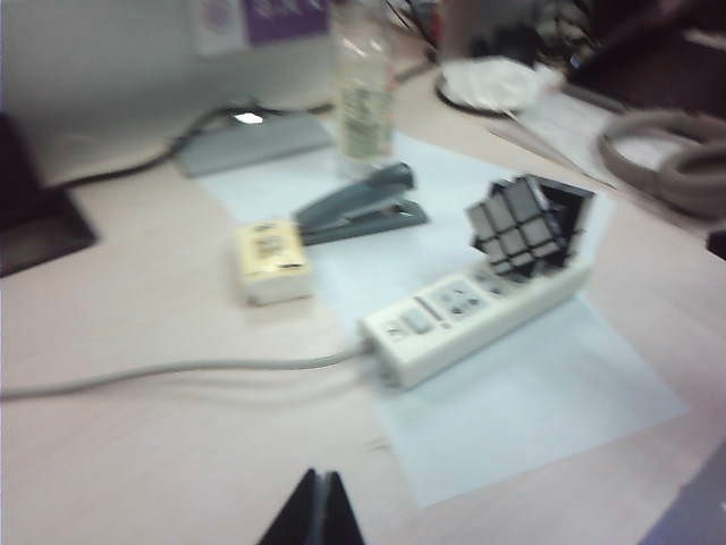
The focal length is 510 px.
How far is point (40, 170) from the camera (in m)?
0.550
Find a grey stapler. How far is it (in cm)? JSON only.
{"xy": [369, 207], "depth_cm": 48.5}
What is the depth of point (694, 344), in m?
0.411
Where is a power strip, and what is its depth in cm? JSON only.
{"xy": [422, 334], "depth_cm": 36.3}
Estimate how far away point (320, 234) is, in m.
0.484
